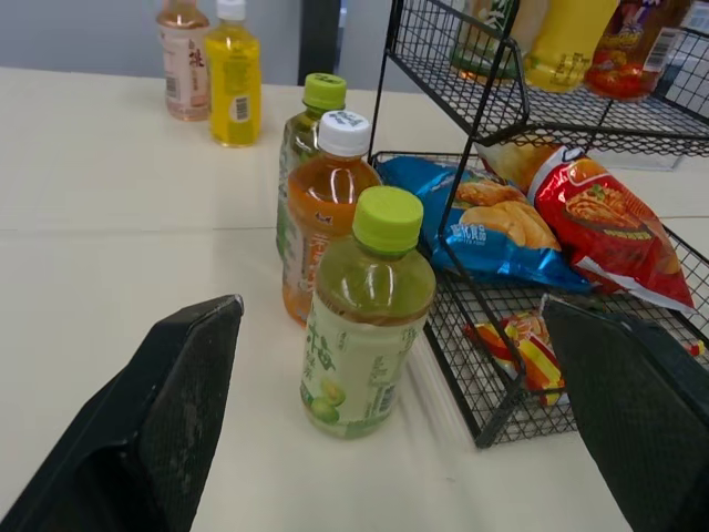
**Question:** How wide is the green cap at [388, 213] from the gripper's point of view? Roughly is fine.
**Answer:** 0.03 m.

**Question:** How wide is the green-capped bottle at [374, 285] from the gripper's point of view? Roughly is fine.
**Answer:** 0.06 m.

**Question:** Determine whether the green-capped bottle at [374, 285] or the yellow bottle at [233, 47] is closer to the camera.
**Answer:** The green-capped bottle.

**Question:** Determine the distance from the yellow bottle at [233, 47] to the green cap at [388, 213]. Roughly is fine.
**Answer:** 0.37 m.

